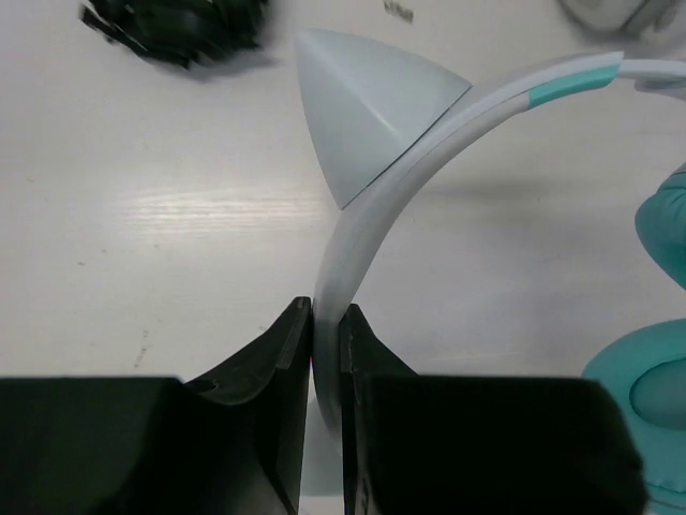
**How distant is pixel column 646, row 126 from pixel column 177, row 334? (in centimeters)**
roughly 51.8 centimeters

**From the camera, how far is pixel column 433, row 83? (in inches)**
roughly 4.8 inches

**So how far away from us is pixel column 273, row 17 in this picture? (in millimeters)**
roughly 399 millimeters

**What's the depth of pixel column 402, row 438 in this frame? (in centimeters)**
roughly 3.2 centimeters

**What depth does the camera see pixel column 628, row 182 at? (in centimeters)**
roughly 42.6 centimeters

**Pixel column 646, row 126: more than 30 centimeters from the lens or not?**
yes

